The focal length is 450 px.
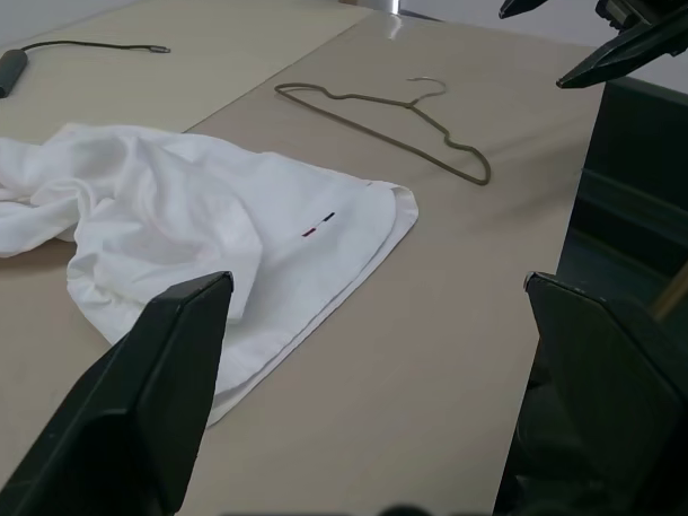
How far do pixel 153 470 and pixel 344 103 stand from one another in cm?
52.2

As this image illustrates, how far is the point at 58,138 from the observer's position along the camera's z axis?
15.62 inches

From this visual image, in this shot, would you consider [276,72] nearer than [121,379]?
No

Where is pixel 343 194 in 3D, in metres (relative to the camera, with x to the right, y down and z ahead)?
(-0.001, -0.056, 0.396)

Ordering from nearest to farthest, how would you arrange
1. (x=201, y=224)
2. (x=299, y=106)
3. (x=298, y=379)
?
(x=298, y=379) < (x=201, y=224) < (x=299, y=106)

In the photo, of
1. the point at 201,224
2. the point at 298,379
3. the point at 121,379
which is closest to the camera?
the point at 121,379

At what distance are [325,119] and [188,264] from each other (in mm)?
264

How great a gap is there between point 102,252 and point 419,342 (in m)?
0.224

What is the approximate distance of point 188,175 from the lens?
1.285ft

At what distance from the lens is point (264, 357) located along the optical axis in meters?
0.276

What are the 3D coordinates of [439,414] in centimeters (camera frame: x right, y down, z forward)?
(5.4, 8.9, 25.3)

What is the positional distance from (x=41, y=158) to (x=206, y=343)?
368 mm

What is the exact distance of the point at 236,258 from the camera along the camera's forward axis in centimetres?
32.8

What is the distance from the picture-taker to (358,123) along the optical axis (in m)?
0.503

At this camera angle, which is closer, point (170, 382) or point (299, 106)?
point (170, 382)

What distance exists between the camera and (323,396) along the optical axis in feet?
0.852

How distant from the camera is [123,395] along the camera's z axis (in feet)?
0.197

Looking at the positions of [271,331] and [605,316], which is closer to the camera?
[605,316]

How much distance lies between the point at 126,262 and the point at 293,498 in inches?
7.71

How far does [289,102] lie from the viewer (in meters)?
0.541

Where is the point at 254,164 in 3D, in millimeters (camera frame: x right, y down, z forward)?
(-88, -92, 437)

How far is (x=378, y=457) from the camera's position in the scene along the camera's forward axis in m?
0.235
